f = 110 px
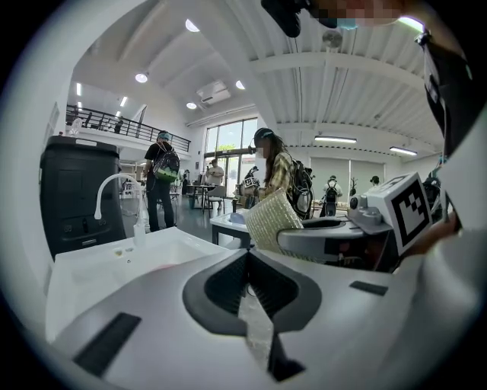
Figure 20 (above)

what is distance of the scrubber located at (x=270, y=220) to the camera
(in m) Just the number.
0.15

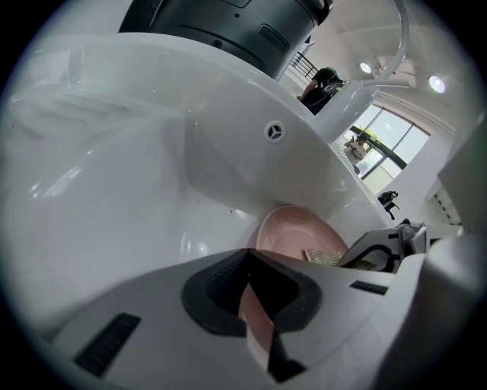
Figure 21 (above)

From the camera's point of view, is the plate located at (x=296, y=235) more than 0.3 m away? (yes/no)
No

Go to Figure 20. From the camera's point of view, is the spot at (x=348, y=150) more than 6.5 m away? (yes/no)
No

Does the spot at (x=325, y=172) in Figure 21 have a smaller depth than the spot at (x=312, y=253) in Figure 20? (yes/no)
No

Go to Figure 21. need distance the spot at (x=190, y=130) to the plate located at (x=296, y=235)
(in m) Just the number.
0.23

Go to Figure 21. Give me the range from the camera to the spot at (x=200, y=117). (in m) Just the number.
0.10

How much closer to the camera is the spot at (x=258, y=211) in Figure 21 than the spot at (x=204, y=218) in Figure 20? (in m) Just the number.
2.57

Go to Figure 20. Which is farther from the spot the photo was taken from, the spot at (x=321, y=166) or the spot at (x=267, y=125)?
spot at (x=321, y=166)

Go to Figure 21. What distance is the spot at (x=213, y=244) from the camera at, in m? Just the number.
0.13

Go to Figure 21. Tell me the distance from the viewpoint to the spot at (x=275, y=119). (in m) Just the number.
0.12

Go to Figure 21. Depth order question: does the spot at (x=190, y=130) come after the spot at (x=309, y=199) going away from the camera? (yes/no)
No

